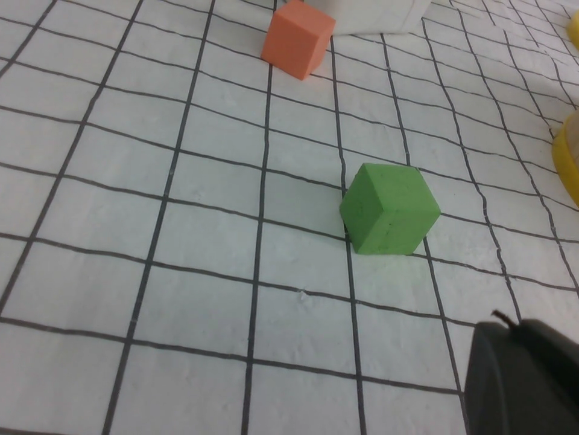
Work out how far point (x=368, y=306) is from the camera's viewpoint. The depth of point (x=368, y=306) is 10.5 in.
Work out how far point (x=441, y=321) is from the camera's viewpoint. The depth of point (x=441, y=321) is 10.8 in.
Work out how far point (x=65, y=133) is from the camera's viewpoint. The depth of point (x=65, y=133) is 11.1 in.
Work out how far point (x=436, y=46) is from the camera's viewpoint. The depth of point (x=436, y=46) is 20.7 in.
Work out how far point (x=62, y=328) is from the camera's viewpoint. The depth of point (x=62, y=328) is 8.2 in.
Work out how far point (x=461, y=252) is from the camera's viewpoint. The depth of point (x=461, y=252) is 12.5 in.
